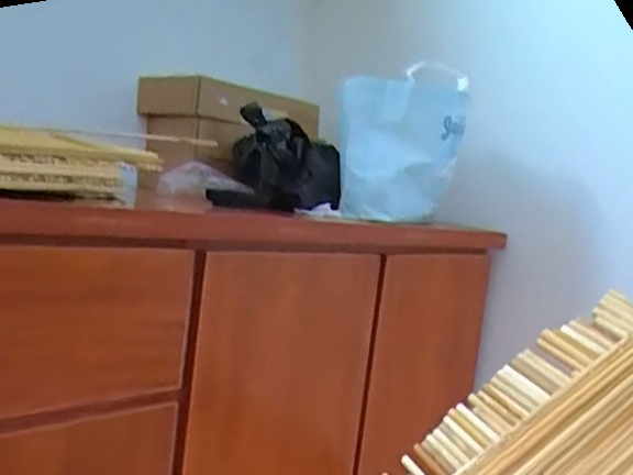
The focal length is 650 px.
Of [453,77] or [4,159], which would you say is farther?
[453,77]

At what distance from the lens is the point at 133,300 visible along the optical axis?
2.591ft

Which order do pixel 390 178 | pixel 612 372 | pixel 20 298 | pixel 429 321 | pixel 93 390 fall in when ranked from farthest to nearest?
1. pixel 429 321
2. pixel 390 178
3. pixel 93 390
4. pixel 20 298
5. pixel 612 372

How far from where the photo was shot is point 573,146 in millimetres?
1586

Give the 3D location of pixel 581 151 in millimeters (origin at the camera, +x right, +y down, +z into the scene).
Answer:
(652, -212, 1589)

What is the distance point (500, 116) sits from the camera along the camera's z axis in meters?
1.51

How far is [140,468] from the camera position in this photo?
0.86m

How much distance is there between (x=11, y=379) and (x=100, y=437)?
0.14 meters

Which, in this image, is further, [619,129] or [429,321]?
[619,129]

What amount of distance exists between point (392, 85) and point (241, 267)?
60.1 cm

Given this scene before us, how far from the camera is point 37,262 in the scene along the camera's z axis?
692mm

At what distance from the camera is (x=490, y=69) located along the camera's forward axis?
1.44 m

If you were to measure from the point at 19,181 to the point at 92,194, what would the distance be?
0.10 meters

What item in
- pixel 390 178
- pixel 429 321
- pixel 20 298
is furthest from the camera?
pixel 429 321

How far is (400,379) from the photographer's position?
1.47 metres

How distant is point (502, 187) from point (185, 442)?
1028 mm

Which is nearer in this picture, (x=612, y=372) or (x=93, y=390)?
(x=612, y=372)

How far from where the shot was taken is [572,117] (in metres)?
1.56

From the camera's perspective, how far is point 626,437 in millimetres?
403

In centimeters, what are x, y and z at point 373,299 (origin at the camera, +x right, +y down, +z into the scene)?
(9.9, 10.9, 113.7)

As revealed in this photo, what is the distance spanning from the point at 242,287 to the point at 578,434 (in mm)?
603

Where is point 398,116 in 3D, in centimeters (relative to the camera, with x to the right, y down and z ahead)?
(16.6, -24.6, 131.0)

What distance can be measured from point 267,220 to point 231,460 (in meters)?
0.36
